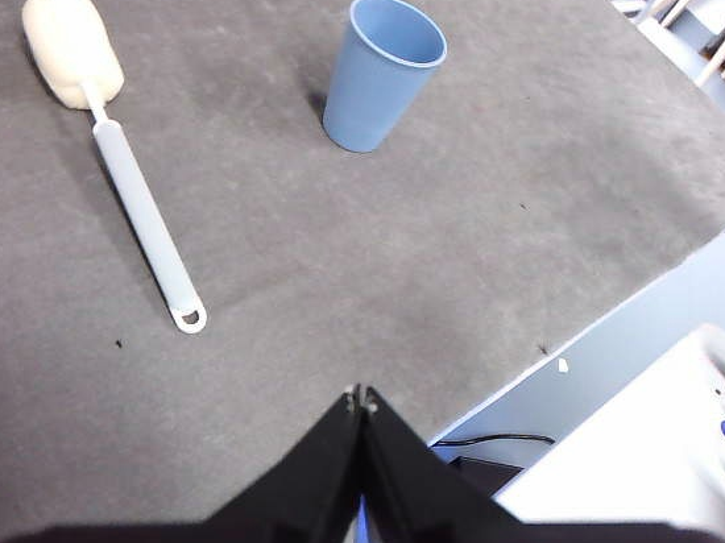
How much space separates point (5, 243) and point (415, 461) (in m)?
0.357

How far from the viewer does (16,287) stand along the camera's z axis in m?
0.354

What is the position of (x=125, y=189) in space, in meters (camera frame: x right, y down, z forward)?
(-0.158, -0.055, 0.401)

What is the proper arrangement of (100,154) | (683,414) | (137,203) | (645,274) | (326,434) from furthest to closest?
(645,274) → (683,414) → (100,154) → (137,203) → (326,434)

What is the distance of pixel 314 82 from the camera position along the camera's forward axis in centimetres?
57.5

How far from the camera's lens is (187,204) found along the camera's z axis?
1.430 feet

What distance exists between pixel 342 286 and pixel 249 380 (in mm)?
106

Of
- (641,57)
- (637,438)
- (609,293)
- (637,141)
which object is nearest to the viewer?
(637,438)

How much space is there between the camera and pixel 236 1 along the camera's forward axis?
0.603 meters

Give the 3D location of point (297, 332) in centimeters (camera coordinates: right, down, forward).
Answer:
(-4.4, 4.2, 40.6)

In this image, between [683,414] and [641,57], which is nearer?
[683,414]

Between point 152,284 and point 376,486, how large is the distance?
0.322 metres

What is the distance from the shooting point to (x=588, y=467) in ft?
1.442

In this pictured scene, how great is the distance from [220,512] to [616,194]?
0.657 metres

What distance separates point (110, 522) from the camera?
0.302 metres

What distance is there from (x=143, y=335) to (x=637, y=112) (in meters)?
0.690

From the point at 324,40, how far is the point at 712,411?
1.657ft

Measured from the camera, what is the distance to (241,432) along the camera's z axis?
1.159ft

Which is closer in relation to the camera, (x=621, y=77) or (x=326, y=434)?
(x=326, y=434)

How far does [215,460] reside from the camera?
33.9 centimetres

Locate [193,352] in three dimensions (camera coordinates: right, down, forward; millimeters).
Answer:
(-105, 50, 370)

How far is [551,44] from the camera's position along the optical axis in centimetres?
80.4

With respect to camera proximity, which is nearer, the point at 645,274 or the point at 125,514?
the point at 125,514
